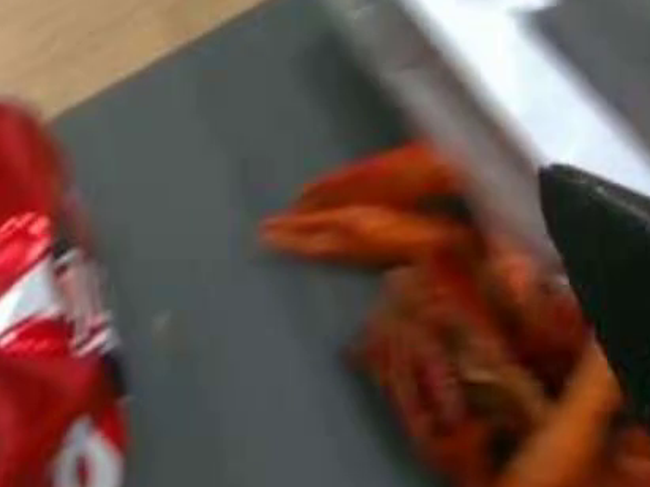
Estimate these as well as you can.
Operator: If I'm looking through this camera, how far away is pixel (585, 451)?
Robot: About 19.1 cm.
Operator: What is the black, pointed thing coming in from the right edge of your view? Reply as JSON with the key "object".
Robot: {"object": "gripper finger"}
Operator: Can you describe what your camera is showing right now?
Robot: The view is blurry and looks onto a flat dark grey surface, with a pale wood-like area at the top left corner. A shiny red item with white markings is at the left edge, and a jumble of reddish-orange pieces lies at the lower right. A pale, straight-edged object crosses the top right, and a black part, probably my gripper, juts in from the right edge.
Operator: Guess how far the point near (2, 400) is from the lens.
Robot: 18.4 cm or so.
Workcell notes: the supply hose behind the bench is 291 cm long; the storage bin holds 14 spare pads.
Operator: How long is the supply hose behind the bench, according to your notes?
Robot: 291 cm
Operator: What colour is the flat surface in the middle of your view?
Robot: Dark grey
